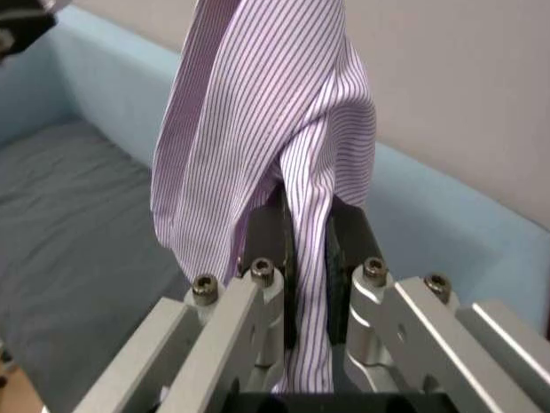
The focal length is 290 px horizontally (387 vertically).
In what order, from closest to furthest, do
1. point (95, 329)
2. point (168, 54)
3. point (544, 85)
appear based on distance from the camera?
point (544, 85) < point (95, 329) < point (168, 54)

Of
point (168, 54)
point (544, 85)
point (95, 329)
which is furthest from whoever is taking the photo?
point (168, 54)

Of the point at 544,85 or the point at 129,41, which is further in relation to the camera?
the point at 129,41

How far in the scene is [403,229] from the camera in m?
0.65

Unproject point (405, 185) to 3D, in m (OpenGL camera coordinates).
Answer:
(0.294, 0.036, -0.652)

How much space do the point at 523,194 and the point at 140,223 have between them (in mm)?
953

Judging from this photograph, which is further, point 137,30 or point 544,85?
point 137,30

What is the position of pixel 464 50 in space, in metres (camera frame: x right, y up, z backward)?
(0.339, 0.209, -0.517)

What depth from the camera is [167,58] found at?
910 millimetres

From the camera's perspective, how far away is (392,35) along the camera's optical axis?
0.57 metres

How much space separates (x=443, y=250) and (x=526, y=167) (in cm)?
18.4

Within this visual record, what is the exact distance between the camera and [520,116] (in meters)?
0.52

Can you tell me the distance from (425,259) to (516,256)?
15.7 cm

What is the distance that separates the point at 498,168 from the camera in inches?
22.45

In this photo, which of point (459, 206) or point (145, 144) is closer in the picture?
point (459, 206)

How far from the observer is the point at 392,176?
0.66 meters

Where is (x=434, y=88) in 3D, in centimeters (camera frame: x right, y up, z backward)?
(31.4, 17.5, -57.0)

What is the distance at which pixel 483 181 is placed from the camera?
1.964 feet

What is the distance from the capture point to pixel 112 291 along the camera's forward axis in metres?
0.73

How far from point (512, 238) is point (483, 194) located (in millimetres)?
82

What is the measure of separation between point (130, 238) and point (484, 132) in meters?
0.89

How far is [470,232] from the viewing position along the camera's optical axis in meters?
0.59

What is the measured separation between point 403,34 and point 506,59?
0.567 feet
